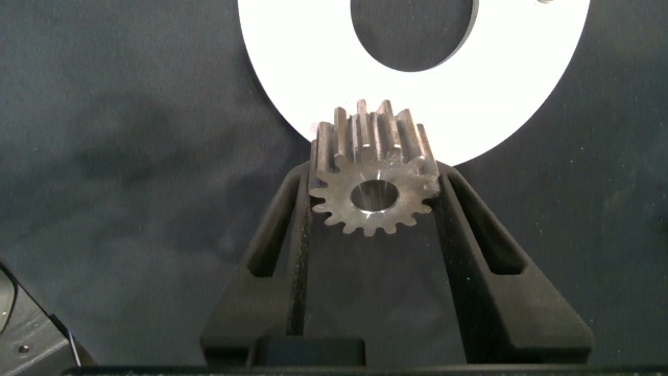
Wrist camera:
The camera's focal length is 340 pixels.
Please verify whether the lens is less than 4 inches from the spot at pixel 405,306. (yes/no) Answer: No.
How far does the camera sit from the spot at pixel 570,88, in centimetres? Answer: 14.7 centimetres.
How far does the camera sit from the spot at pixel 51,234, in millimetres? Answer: 170 millimetres.
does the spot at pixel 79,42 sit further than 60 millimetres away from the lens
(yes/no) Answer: Yes.
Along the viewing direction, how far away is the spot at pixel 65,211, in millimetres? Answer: 166 millimetres.
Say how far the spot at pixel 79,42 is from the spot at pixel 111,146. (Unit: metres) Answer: 0.045 metres.
